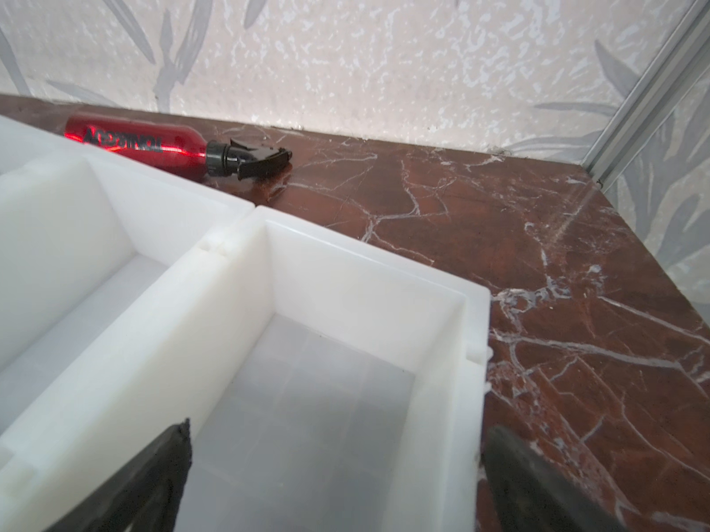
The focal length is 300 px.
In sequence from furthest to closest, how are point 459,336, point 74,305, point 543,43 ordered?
1. point 543,43
2. point 74,305
3. point 459,336

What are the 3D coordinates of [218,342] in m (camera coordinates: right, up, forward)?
(-0.064, -0.033, 0.135)

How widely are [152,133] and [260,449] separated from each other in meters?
0.26

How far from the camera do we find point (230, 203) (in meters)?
0.15

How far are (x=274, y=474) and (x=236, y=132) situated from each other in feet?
1.13

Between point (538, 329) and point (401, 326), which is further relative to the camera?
point (538, 329)

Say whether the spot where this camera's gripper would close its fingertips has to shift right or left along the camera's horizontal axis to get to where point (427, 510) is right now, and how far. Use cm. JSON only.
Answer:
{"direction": "right", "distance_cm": 3.0}

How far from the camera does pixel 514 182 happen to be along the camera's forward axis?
35.6 cm

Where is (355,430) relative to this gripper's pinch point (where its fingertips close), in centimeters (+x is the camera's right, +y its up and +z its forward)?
(0.8, -3.2, 6.9)

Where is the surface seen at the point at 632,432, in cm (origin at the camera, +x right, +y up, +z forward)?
(16.2, -9.2, 18.8)

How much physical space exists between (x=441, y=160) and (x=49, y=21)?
509 millimetres

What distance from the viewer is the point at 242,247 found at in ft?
0.44

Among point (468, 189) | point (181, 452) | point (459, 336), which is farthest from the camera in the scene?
point (468, 189)

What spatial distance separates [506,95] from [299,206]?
12.04 inches

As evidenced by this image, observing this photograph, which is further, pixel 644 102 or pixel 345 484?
pixel 644 102

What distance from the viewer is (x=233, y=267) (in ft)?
0.42

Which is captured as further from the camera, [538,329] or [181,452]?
[538,329]

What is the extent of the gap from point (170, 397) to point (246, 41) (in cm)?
39.6

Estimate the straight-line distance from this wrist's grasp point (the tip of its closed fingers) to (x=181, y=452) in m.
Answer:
0.04

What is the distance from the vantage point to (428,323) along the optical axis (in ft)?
0.50

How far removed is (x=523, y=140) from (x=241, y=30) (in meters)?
0.39

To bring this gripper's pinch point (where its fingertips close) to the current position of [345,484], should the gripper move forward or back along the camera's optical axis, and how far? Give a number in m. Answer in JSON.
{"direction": "forward", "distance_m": 0.053}

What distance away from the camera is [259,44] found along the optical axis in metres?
0.36

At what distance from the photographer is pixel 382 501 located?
0.14 meters

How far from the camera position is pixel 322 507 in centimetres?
13.9

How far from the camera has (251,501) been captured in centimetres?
13.6

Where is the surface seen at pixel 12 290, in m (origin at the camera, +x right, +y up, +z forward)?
(-0.184, -0.012, 0.147)
